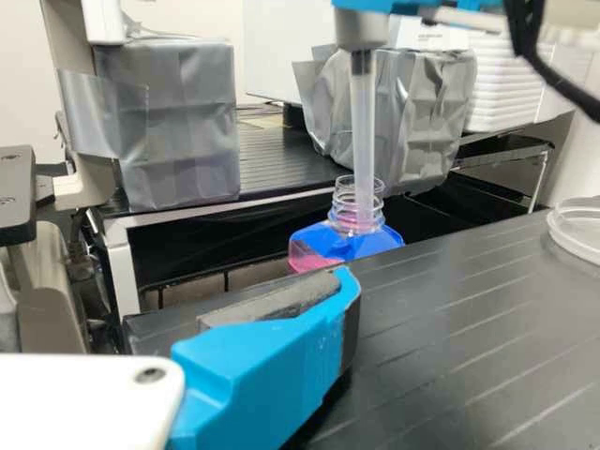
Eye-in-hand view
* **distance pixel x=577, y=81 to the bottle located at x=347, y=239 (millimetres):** 505
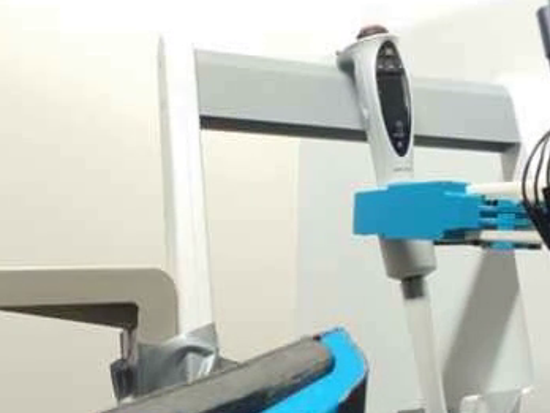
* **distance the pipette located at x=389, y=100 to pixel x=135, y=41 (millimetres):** 735
